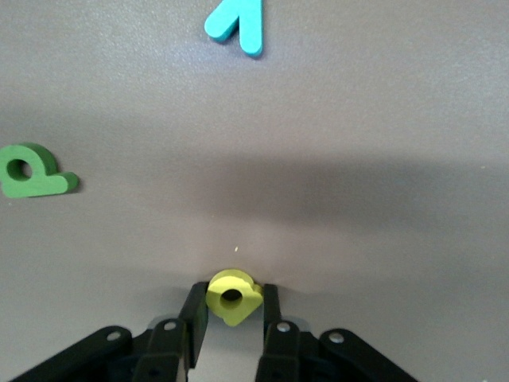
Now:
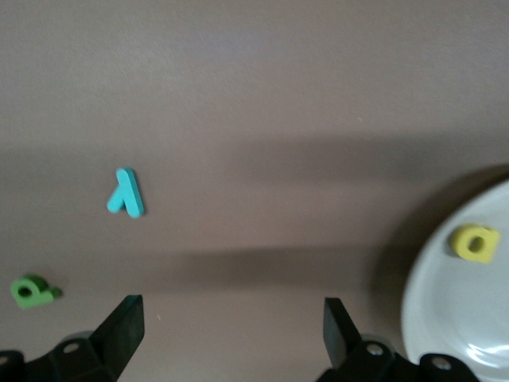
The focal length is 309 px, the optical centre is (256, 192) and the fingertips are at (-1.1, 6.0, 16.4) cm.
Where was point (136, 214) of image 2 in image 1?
[254, 49]
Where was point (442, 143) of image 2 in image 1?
out of view
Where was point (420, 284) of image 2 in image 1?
out of view
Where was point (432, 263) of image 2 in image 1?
out of view
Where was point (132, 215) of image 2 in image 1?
[246, 48]
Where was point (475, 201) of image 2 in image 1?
out of view
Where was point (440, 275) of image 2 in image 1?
out of view
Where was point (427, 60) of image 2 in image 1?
out of view
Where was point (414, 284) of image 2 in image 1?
out of view
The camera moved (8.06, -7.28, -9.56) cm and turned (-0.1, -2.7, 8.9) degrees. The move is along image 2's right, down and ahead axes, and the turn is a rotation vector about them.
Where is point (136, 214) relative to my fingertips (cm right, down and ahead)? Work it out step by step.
Same point in image 1: (254, 49)
Lens distortion: small
With the camera's turn undone = (254, 49) rotated by (0.1, 2.7, -8.9) degrees = (246, 49)
Shift in y = 49 − 214 = -165 px
Pixels from centre = 49 − 192 = -143 px
Depth = (focal length × move down − pixels from centre × move ahead) ÷ shift = (309 × (-7.28) − (-143) × (-9.56)) ÷ (-165) = (-2249.52 − 1367.08) ÷ (-165) = -3616.6 ÷ (-165) = 21.9 cm
Right of the camera = (x − centre x) × depth ÷ focal length = (136 − 256) × 21.9 ÷ 309 = -8.5 cm
Down from the camera = (y − centre y) × depth ÷ focal length = (214 − 192) × 21.9 ÷ 309 = 1.6 cm
From the fingertips = (right, down, depth) − fingertips = (-8.5, 1.6, 21.9) − (-1.1, 6.0, 16.4) = (-7.4, -4.4, 5.5) cm
Is that point where the fingertips would close? no
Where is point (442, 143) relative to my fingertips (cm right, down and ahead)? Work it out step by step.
Same point in image 1: out of view, so can't triangulate
Depth by eye ≈ 20.0 cm
Right of the camera ≈ 12.2 cm
Down from the camera ≈ -3.2 cm
From the fingertips = (right, down, depth) − fingertips = (12.2, -3.2, 20.0) − (-1.1, 6.0, 16.4) = (13.3, -9.2, 3.6) cm
Is that point where the fingertips would close? no
